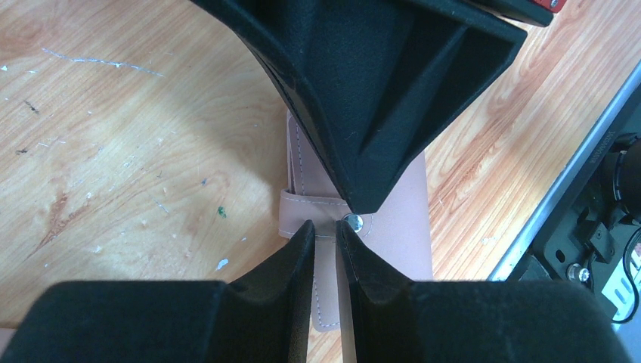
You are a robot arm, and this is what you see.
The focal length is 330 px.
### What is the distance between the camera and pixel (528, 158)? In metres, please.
0.224

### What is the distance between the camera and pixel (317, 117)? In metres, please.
0.082

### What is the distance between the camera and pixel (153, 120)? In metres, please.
0.148

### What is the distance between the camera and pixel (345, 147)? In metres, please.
0.100

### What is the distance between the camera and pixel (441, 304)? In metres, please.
0.033

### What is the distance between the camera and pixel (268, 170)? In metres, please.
0.166

